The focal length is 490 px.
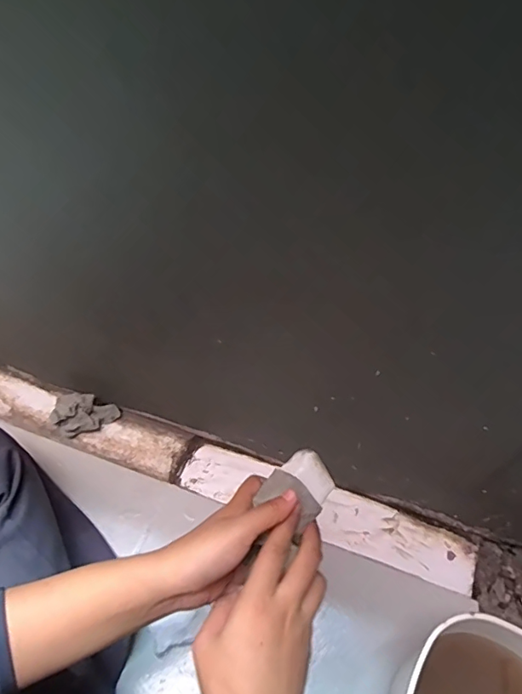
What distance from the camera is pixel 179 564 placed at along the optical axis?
0.343 metres

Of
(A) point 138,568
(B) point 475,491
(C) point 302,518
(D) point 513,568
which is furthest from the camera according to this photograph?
(D) point 513,568

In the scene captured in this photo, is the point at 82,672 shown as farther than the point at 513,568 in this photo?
No

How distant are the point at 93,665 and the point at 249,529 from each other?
23.6cm

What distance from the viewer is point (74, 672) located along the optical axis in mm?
411

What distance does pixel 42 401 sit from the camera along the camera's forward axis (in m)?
0.652

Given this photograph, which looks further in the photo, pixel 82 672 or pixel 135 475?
pixel 135 475

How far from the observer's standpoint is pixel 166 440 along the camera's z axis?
2.070 ft

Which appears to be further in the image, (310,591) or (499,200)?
(499,200)

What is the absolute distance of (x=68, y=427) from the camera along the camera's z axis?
0.618m

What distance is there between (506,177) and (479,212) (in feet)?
0.113

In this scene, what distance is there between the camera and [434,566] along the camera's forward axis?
0.547m

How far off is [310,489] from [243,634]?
0.122 m

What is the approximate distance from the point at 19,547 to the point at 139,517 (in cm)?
14.6

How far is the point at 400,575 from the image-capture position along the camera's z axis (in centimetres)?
54.0

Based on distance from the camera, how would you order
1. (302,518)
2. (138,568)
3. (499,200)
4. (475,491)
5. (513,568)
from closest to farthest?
(138,568), (302,518), (499,200), (475,491), (513,568)

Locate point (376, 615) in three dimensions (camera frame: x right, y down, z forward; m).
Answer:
(0.125, 0.290, 0.523)

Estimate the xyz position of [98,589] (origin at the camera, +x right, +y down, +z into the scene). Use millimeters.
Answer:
(-112, 167, 334)

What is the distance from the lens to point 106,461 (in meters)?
0.594

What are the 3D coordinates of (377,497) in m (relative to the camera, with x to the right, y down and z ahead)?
(0.142, 0.183, 0.589)

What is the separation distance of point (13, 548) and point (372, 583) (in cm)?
37.2

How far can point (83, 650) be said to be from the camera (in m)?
0.329

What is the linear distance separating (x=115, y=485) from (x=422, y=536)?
0.366m
